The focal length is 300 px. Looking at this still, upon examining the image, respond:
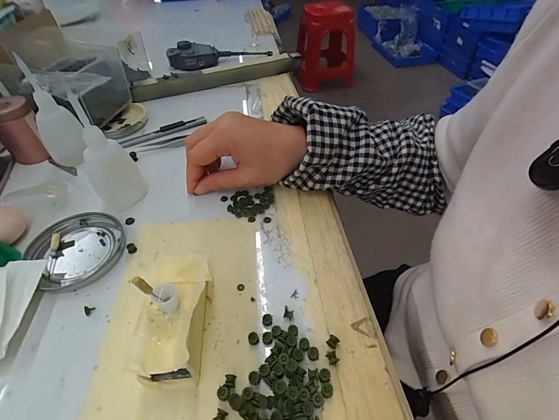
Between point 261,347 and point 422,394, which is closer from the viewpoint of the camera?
point 261,347

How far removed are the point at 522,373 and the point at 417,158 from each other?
0.22 m

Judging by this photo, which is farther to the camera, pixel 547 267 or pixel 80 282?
pixel 80 282

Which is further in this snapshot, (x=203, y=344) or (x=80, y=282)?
(x=80, y=282)

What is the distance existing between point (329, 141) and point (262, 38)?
484 mm

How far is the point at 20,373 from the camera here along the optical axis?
0.649ft

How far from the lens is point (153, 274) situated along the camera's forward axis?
0.21 m

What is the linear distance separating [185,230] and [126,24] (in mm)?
972

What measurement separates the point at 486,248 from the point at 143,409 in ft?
0.78

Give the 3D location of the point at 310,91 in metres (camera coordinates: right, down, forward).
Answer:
(0.220, -0.845, 2.113)

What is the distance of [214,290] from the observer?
9.30 inches

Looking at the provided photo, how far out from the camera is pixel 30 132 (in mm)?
334

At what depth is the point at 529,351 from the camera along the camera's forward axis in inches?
6.16

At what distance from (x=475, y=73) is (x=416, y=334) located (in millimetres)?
2272

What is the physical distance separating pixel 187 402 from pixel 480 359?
0.18 m

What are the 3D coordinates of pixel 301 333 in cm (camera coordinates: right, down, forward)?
(1.6, 8.9, 21.3)

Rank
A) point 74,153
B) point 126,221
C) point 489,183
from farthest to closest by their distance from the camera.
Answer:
1. point 74,153
2. point 126,221
3. point 489,183

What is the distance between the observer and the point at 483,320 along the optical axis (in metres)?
0.18

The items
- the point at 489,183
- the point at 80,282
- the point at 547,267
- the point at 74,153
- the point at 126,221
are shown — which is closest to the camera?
the point at 547,267

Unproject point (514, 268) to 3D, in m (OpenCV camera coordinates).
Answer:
(0.137, 0.034, 0.173)

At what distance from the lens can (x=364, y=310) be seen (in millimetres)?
224

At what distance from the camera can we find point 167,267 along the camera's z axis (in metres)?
0.21

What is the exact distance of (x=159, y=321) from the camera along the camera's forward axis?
0.19 m
